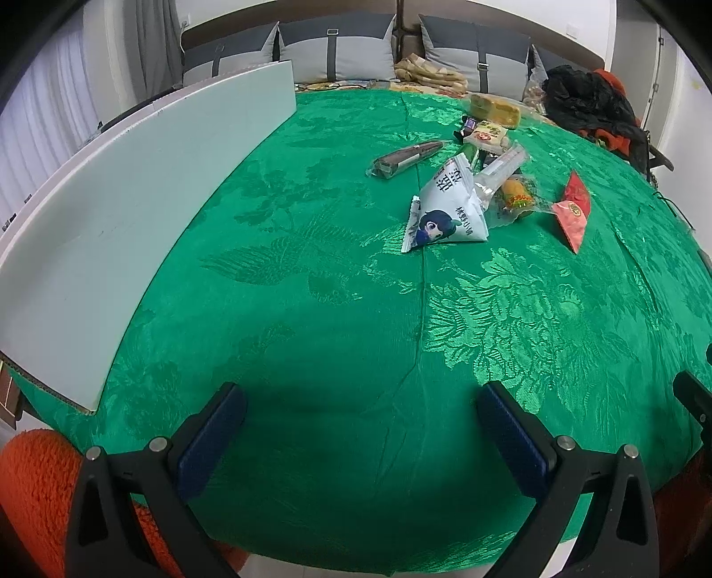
> How far away from the viewer does pixel column 530, row 253 sit? Roughly is fine.
16 centimetres
> How far is pixel column 138, row 191 from me, looking through this camera? Roughly is fine.
13 centimetres
> What's the distance to pixel column 247, row 269 from the camera position? Roughly is fine.
16 centimetres
